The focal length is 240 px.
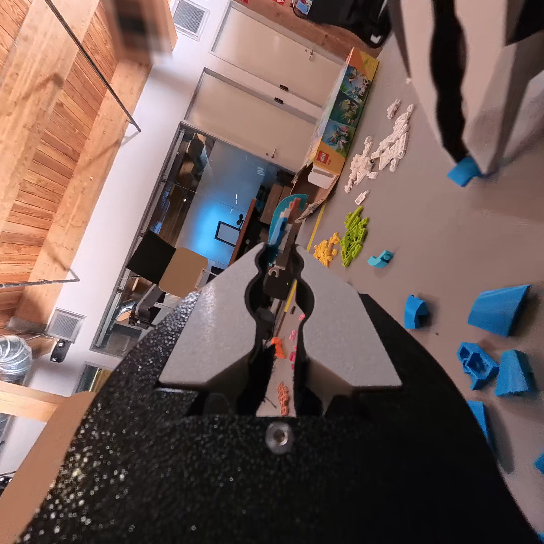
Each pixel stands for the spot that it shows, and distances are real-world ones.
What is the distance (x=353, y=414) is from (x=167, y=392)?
4.7 cm

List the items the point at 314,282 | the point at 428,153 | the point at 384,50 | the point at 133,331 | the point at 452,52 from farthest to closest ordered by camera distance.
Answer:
the point at 133,331
the point at 384,50
the point at 428,153
the point at 452,52
the point at 314,282

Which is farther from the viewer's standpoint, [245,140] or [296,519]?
[245,140]

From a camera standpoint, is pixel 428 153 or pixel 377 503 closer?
pixel 377 503

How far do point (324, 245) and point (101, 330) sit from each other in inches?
169.96

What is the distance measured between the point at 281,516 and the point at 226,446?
0.015 m

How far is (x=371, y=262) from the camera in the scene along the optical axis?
8.82 inches

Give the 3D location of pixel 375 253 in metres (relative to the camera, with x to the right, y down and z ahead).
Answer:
(0.105, -0.018, 0.239)

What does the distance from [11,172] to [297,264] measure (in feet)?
11.182

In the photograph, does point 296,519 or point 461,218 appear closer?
point 296,519

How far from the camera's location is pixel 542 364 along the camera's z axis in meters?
0.092

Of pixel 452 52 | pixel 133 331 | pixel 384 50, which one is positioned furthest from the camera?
pixel 133 331

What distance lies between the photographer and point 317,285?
9.9 centimetres

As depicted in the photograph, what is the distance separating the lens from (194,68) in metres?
3.785

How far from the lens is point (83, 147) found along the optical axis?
3.459m

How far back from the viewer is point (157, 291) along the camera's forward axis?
68.43 inches

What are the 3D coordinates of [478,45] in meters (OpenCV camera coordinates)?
(0.092, -0.101, 0.104)

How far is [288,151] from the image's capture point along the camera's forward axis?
4097mm

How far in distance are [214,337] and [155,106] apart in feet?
15.662

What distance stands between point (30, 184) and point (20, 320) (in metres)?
1.869

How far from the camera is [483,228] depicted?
0.446 ft

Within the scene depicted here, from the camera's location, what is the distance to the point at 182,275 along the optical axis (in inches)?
64.89

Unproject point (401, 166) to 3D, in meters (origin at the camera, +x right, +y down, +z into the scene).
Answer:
(0.138, -0.112, 0.250)
